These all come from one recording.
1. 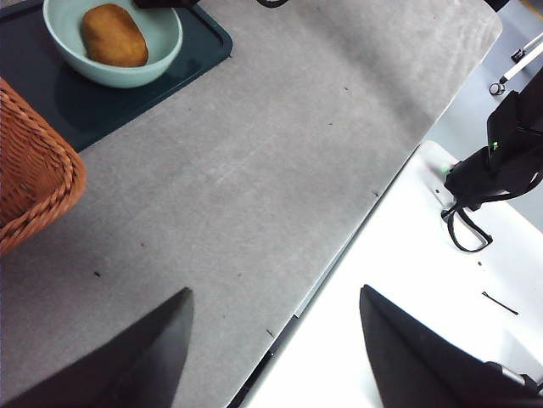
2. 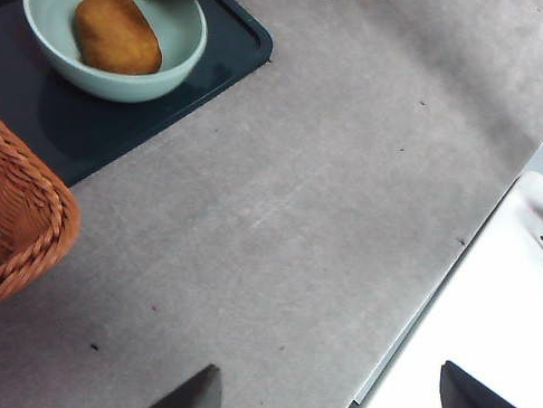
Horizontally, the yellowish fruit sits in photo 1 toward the left.
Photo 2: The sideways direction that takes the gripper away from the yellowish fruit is right.
